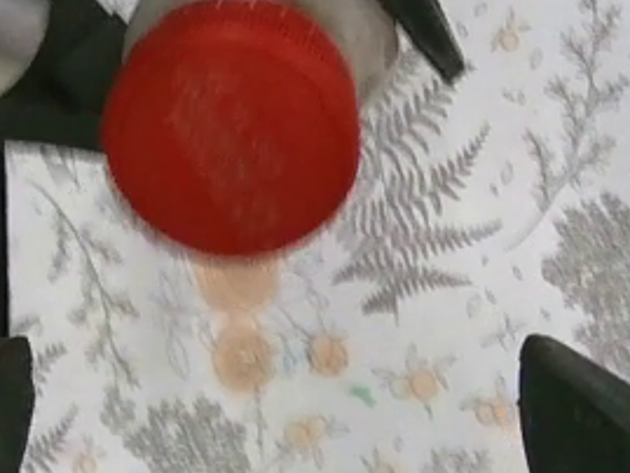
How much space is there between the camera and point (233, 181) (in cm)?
13.5

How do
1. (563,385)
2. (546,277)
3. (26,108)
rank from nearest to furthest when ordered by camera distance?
(563,385) → (26,108) → (546,277)

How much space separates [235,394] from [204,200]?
29.6cm

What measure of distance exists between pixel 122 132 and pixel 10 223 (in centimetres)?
33.5

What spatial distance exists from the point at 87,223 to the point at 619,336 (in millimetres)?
247

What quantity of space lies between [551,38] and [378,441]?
193 mm

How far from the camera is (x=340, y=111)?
13.3 centimetres

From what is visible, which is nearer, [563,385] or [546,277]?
[563,385]

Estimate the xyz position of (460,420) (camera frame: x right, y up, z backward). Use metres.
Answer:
(0.063, -0.080, -0.404)

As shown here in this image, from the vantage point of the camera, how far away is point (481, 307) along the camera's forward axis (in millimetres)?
406

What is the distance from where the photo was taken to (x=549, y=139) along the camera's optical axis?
40.5cm

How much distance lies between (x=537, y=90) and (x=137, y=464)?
249 millimetres

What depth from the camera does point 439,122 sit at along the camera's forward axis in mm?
413

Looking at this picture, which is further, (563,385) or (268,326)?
(268,326)

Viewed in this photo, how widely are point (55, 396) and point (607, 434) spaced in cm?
36.6

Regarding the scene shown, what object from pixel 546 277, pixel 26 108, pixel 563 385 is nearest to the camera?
pixel 563 385

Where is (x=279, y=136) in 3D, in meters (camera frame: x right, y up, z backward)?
(-0.005, 0.014, -0.133)

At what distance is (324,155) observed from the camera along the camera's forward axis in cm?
13.5

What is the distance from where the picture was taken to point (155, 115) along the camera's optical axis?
0.426 feet

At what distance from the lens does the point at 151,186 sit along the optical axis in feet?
0.444

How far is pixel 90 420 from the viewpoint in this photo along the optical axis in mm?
432

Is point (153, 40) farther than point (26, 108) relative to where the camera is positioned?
No

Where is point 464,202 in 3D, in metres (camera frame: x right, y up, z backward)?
(0.066, 0.015, -0.409)
